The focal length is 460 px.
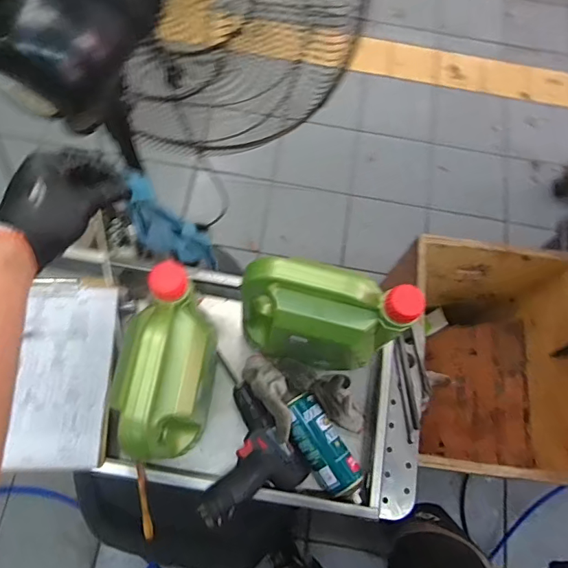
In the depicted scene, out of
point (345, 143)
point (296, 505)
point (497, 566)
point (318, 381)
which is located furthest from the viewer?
point (345, 143)

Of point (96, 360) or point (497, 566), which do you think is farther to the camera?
point (497, 566)

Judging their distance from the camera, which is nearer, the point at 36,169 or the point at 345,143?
the point at 36,169

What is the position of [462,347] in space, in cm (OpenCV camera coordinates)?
(53.7, 19.3, 140.1)

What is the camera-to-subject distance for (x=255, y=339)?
30.40 inches

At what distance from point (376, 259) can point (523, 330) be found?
733 millimetres

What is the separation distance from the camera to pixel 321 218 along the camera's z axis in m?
1.902

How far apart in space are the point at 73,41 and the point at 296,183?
1.431m

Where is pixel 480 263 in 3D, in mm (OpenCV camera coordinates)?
(509, -53, 1213)

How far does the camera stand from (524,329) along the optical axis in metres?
1.265

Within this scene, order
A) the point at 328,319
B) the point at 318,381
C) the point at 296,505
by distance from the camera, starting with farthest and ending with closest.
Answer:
1. the point at 318,381
2. the point at 296,505
3. the point at 328,319

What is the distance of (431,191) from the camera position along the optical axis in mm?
2001

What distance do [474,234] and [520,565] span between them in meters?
1.199

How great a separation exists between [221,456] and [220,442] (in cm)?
2.2

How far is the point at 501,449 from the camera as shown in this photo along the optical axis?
1233 millimetres

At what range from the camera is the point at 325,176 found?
2.008 m

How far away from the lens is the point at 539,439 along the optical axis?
3.780 ft

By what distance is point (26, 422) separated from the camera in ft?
2.323

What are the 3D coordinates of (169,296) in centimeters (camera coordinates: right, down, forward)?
(-14.1, 1.5, 56.3)

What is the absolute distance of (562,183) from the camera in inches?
79.59

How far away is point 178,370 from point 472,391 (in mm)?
1024

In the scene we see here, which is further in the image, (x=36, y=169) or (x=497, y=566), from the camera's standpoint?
(x=497, y=566)

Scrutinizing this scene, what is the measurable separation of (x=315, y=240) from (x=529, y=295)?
87.3 centimetres
